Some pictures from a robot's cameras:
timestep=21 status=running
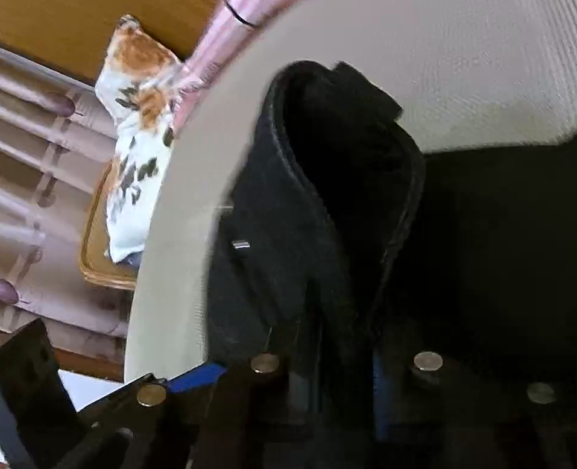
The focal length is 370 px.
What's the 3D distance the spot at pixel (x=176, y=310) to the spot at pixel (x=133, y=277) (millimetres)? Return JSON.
{"answer_mm": 691}
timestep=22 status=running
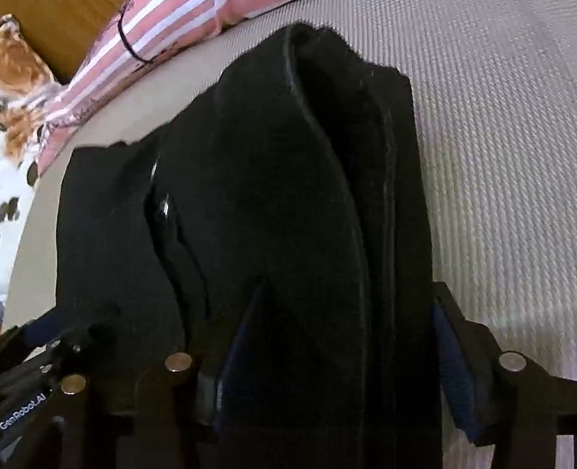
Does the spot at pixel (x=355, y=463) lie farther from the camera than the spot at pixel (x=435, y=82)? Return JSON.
{"answer": false}
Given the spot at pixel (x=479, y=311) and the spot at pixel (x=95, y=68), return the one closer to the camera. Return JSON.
{"answer": "spot at pixel (x=479, y=311)"}
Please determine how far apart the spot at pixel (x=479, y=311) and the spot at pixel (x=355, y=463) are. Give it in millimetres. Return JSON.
{"answer_mm": 65}
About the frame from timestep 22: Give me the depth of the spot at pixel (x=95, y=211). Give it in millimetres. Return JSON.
{"answer_mm": 210}
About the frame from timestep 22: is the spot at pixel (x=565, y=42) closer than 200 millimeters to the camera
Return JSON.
{"answer": true}
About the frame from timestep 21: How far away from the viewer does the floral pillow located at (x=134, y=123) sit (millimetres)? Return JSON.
{"answer_mm": 964}
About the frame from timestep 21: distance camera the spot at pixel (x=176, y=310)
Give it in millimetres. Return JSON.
{"answer_mm": 441}
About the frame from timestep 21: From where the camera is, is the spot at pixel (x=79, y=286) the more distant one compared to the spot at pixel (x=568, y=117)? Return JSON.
{"answer": true}
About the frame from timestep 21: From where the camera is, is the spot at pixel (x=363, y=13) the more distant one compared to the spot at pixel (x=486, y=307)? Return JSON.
{"answer": true}
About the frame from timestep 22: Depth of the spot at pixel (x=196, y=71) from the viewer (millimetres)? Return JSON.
{"answer_mm": 294}
